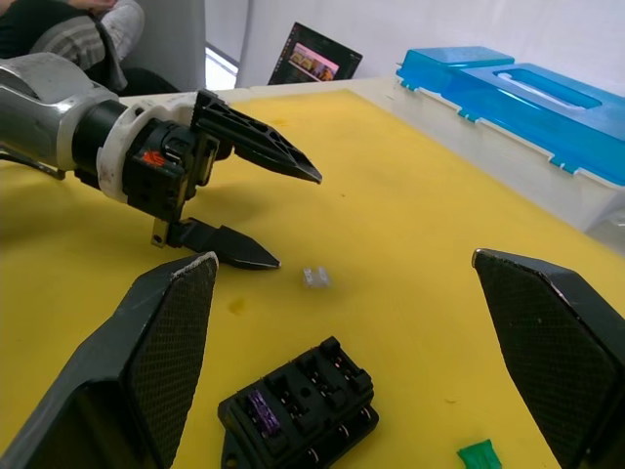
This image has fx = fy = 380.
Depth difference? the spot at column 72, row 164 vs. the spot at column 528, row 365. 0.158m
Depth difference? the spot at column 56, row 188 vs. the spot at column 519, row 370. 0.231m
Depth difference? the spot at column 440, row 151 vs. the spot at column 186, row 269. 0.430m
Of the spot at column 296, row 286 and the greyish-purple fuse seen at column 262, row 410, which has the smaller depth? the greyish-purple fuse seen at column 262, row 410
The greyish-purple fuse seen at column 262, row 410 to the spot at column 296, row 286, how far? 0.111m
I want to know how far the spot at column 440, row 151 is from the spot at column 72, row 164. 0.425m
